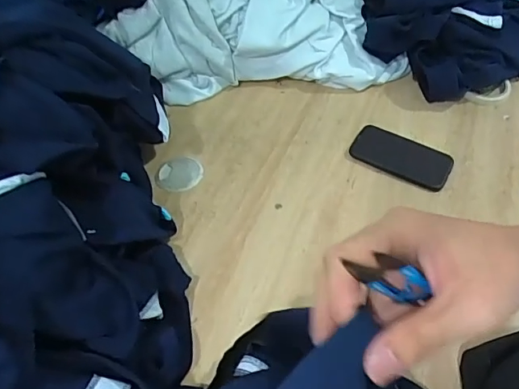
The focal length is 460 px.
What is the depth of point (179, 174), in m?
0.678
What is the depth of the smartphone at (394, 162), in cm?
71.6
